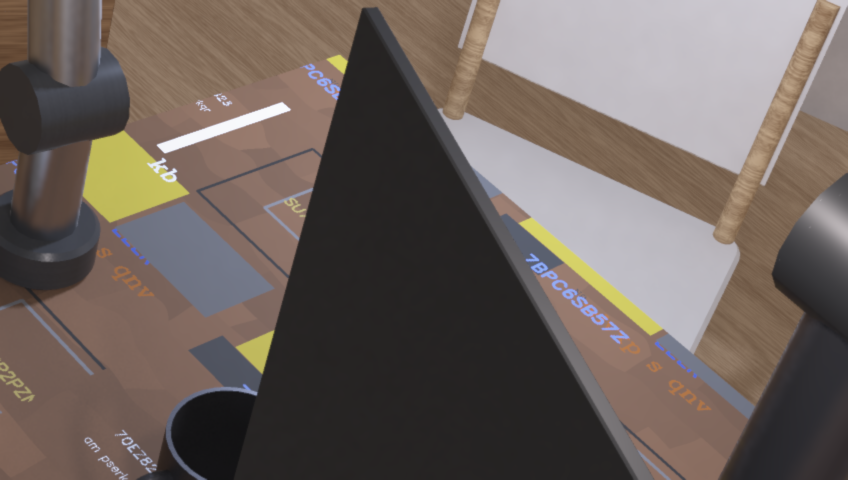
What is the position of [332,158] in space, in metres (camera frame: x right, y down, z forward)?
(-0.043, -0.039, 0.920)

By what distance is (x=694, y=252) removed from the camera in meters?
2.402

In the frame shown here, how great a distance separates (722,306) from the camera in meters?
3.094

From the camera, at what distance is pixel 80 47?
1284 mm

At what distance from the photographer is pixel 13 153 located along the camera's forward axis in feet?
7.513

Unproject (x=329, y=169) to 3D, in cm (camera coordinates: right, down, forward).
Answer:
(-4.5, -3.4, 92.5)

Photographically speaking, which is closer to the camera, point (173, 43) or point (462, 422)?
point (462, 422)

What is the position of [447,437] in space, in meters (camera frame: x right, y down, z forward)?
(0.010, 0.084, 0.824)

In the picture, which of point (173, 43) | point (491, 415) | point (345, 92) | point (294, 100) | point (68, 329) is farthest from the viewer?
point (173, 43)

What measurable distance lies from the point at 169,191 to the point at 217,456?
12.31 inches

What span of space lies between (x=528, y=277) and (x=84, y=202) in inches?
28.36

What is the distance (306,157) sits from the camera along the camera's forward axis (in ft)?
5.185

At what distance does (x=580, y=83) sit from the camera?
2.403 m

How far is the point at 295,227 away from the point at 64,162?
0.235 meters

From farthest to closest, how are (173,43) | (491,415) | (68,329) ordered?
(173,43) → (68,329) → (491,415)

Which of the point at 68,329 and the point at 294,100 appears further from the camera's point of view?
the point at 294,100

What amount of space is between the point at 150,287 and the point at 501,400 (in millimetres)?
679

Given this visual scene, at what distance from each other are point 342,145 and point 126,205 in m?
0.601

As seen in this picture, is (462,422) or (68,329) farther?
(68,329)

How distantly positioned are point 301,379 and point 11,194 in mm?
500

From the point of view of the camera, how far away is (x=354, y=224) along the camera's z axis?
901 millimetres

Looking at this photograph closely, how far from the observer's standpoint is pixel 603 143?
336.0cm

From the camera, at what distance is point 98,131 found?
1321 millimetres
